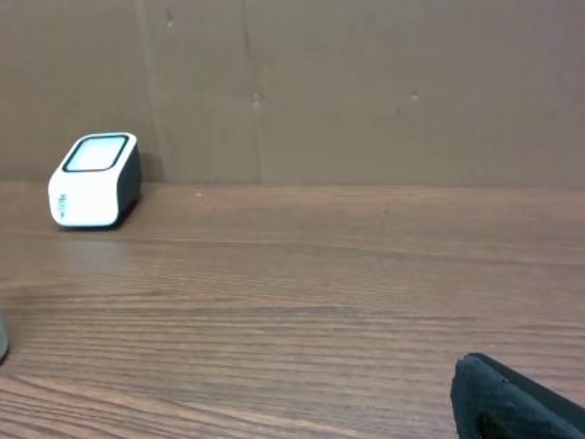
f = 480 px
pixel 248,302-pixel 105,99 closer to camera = pixel 248,302
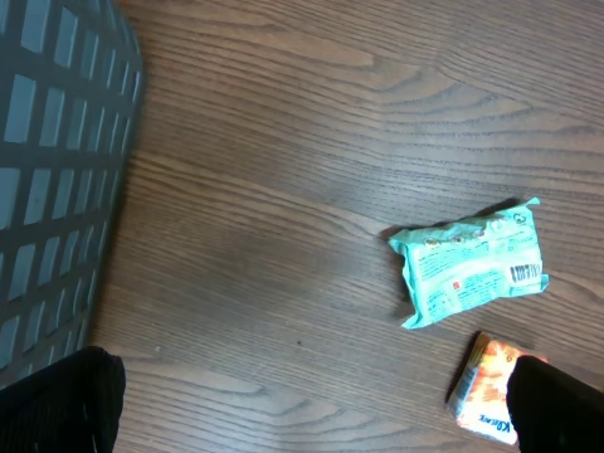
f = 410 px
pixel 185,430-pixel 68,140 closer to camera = pixel 68,140
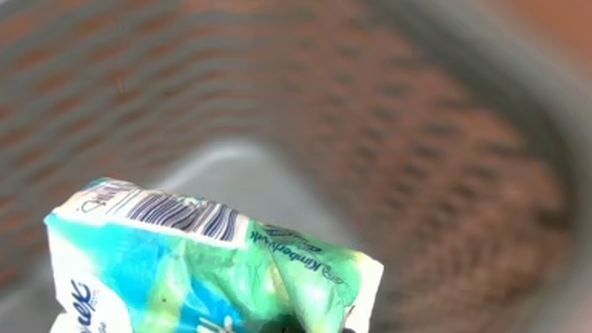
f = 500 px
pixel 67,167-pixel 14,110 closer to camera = pixel 14,110
